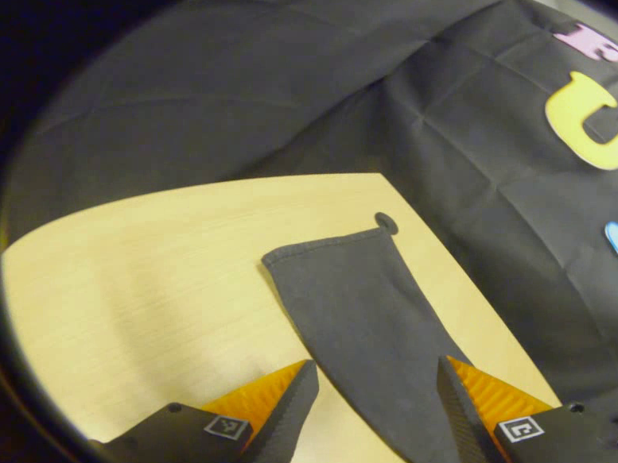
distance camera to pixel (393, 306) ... 346 mm.
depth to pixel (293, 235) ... 369 mm.
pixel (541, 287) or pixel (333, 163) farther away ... Pixel (333, 163).
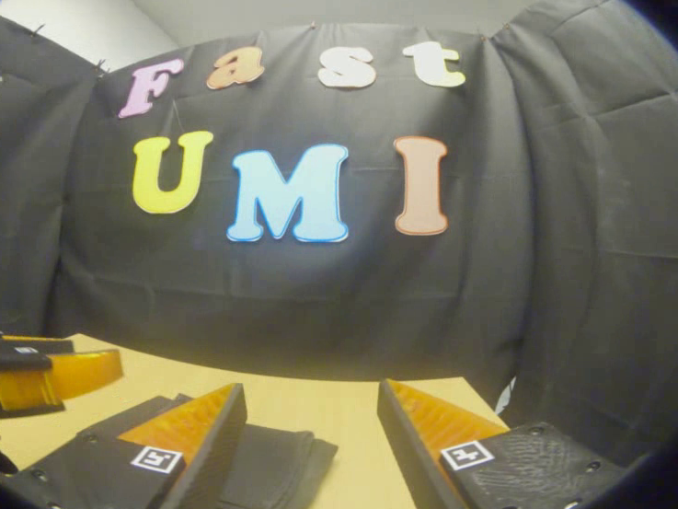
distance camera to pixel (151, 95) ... 795 mm.
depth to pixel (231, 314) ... 747 mm.
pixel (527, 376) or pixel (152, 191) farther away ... Pixel (152, 191).
